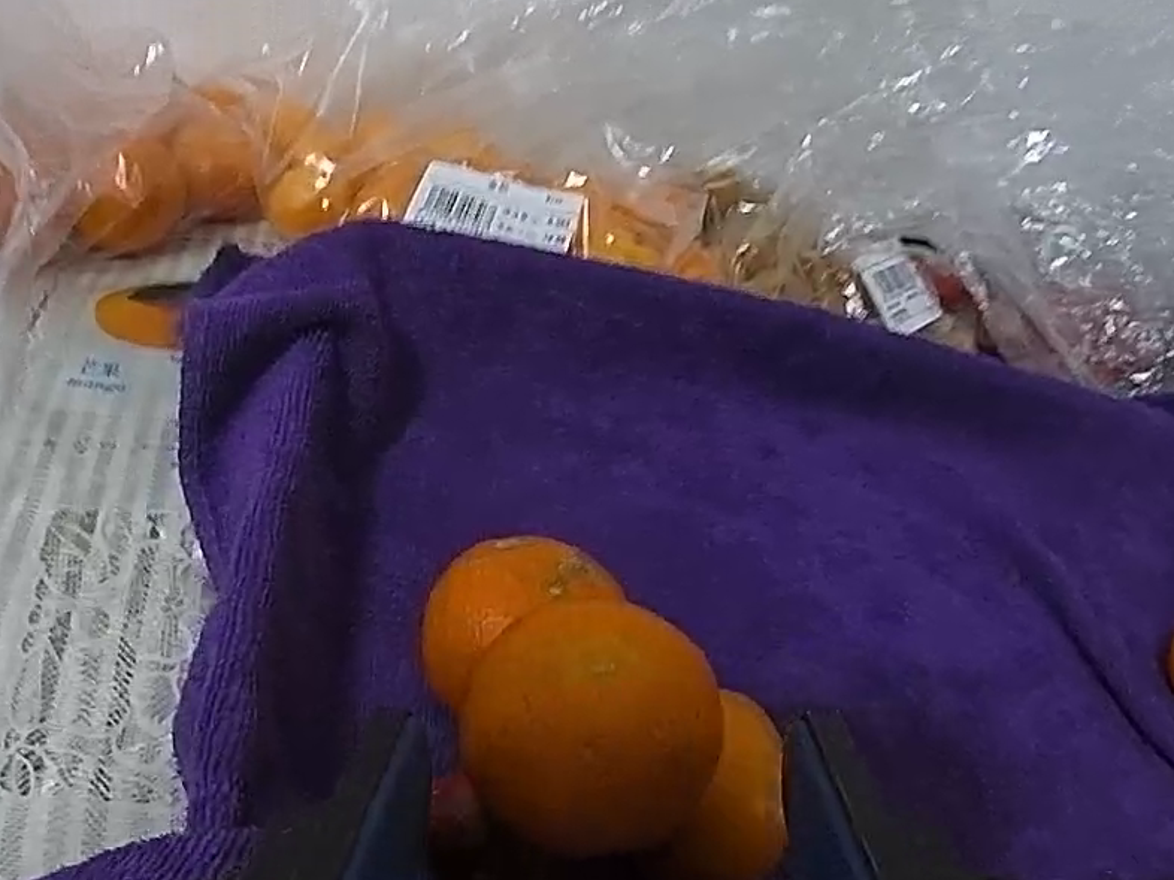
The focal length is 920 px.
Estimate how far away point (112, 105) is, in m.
0.244
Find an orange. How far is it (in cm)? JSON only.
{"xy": [592, 711], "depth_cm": 12.5}
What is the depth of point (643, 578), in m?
0.220
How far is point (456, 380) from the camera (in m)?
0.253
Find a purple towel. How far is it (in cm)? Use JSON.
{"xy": [965, 556], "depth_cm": 26.4}
